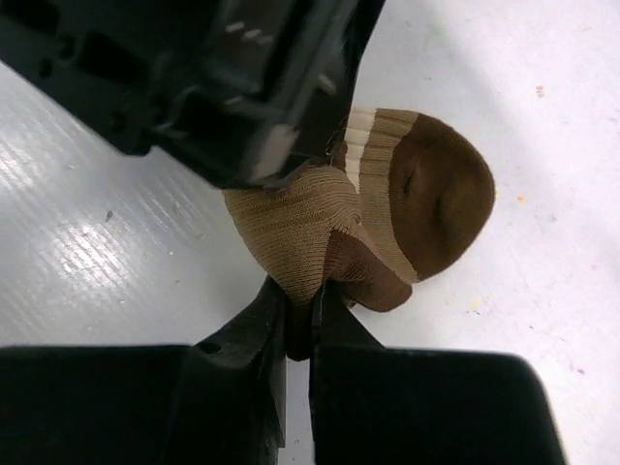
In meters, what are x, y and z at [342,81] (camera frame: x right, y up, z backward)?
(0.007, 0.040, -0.103)

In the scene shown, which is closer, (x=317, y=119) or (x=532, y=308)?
(x=317, y=119)

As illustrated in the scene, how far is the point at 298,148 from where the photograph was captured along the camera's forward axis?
10.0 cm

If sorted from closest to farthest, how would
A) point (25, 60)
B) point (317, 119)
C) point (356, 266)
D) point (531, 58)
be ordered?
1. point (25, 60)
2. point (317, 119)
3. point (356, 266)
4. point (531, 58)

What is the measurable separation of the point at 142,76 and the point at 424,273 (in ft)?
0.45

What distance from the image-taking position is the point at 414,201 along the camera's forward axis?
0.16m

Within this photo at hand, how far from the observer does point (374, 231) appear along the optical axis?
0.16m

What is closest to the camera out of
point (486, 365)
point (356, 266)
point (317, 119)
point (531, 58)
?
point (486, 365)

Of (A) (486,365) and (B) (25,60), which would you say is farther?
(B) (25,60)

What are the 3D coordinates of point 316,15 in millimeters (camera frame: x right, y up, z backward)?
(0, 29, -50)

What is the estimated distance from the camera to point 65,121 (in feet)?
0.46

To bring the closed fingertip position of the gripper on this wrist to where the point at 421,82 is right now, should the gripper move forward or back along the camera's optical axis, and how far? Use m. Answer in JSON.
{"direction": "forward", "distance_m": 0.022}

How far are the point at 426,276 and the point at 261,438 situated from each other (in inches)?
4.38

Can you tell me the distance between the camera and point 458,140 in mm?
156

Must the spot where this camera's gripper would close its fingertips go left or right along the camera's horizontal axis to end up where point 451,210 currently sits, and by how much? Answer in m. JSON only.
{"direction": "right", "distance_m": 0.061}

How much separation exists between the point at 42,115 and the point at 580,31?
24.7 cm

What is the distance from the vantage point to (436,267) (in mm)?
161

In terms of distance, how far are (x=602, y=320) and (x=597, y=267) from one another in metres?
0.03

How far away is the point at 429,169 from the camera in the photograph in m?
0.16

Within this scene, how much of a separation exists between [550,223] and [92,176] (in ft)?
0.68

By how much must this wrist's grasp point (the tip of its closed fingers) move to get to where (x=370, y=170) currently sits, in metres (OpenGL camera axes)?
(0.027, 0.044, -0.009)

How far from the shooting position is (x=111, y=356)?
34mm

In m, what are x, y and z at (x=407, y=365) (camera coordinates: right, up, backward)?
(0.008, -0.012, -0.033)

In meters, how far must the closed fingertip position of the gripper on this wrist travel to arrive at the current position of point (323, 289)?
0.03

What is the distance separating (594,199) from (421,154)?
10.6 cm

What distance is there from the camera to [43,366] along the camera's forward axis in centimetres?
3.3

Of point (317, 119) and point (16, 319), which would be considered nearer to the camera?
point (317, 119)
